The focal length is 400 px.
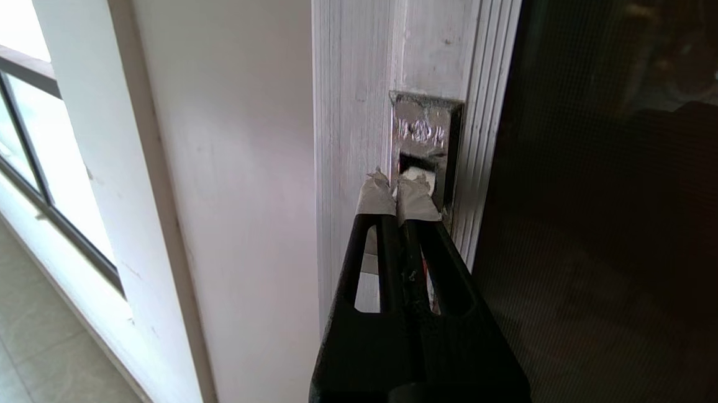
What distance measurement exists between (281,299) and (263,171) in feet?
0.726

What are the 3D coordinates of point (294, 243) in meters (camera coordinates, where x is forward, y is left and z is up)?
(0.560, 0.090, -0.058)

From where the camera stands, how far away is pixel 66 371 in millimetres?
1741

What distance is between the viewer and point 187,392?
115.0 centimetres

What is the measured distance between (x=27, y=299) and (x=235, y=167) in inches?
87.74

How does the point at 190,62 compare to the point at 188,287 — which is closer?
the point at 190,62

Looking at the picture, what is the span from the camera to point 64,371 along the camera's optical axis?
174.1 cm

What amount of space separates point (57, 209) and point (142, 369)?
94.5 cm

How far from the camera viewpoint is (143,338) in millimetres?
1252

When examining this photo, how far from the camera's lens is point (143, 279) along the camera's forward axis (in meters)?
1.005

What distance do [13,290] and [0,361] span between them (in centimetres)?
48.0

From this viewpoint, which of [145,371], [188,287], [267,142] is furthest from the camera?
[145,371]

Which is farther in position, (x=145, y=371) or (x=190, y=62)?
(x=145, y=371)

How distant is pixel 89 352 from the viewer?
1.815 meters

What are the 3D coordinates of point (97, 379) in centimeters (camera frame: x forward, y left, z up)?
(170.0, 111.8, -76.5)

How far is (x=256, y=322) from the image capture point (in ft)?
2.417

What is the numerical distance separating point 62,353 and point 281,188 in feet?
6.361

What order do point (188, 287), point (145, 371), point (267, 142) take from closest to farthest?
point (267, 142) → point (188, 287) → point (145, 371)

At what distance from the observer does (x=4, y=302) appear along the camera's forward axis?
6.757ft

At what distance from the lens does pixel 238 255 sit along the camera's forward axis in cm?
67.3

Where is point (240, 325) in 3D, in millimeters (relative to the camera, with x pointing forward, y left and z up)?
(791, 235, -246)

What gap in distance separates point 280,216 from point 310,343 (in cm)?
23.0

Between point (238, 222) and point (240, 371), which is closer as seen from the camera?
point (238, 222)
